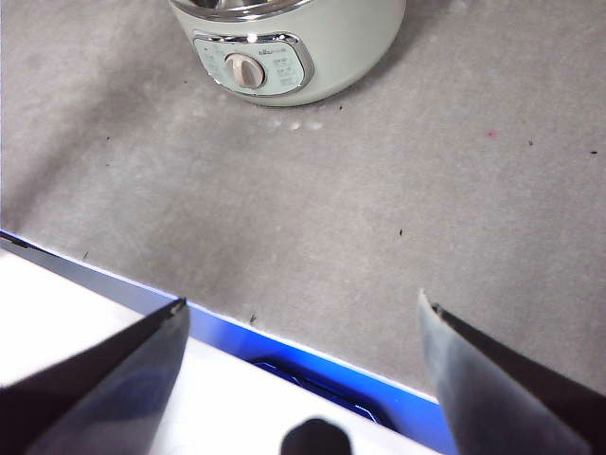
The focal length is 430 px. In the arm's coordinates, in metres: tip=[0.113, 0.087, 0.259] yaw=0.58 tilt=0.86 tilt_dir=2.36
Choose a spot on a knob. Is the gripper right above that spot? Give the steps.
Knob: pixel (247, 71)
Spot straight below the gripper: (378, 389)
Offset right in the image ≈ -0.100 m
Offset up in the image ≈ 0.280 m
Image right, in the arm's axes = (cos(yaw), sin(yaw)) = (cos(0.58), sin(0.58)) = (0.836, 0.548)
Image up, in the arm's axes = (-sin(yaw), cos(yaw)) = (-0.548, 0.836)
Move = offset right × image right + offset up × image up = -0.100 × (0.836, 0.548) + 0.280 × (-0.548, 0.836) = (-0.237, 0.179) m
Goal = tip + move = (0.113, 0.087) + (-0.237, 0.179) = (-0.124, 0.266) m
Length of the move = √((-0.237)² + 0.179²) = 0.297 m
Lined up (within 0.02 m)? 0.297 ≥ 0.02, so no
